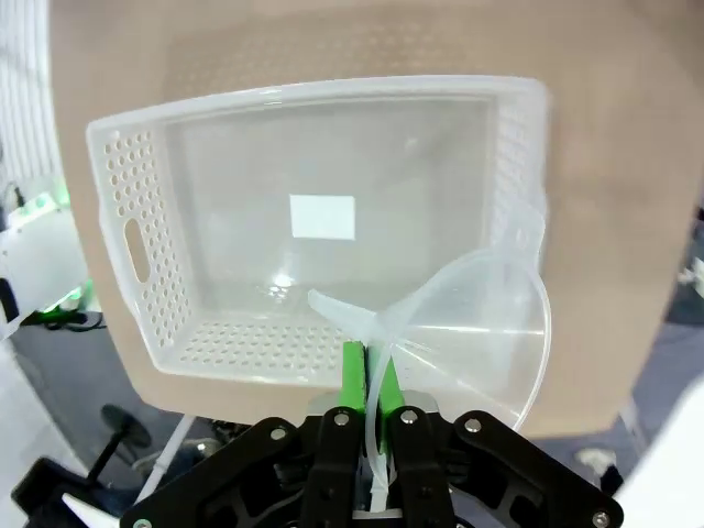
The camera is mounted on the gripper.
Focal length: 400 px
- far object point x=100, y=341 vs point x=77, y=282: point x=100, y=341
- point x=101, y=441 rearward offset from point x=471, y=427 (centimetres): 193.7
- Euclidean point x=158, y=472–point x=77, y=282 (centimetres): 122.1
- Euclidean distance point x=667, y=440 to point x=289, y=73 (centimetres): 65.1
